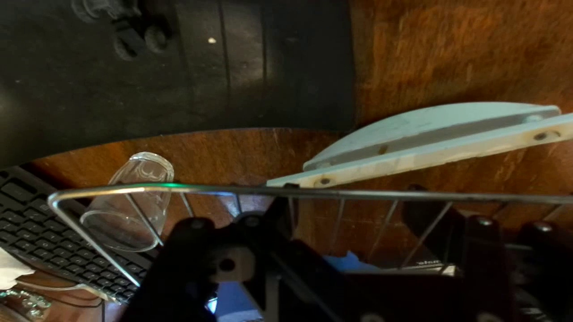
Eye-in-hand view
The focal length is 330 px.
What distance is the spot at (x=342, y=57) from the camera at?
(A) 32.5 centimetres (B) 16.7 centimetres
(B)

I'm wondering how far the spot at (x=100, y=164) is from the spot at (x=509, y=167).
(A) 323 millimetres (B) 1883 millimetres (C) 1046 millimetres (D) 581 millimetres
(A)

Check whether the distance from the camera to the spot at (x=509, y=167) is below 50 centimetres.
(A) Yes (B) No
(A)

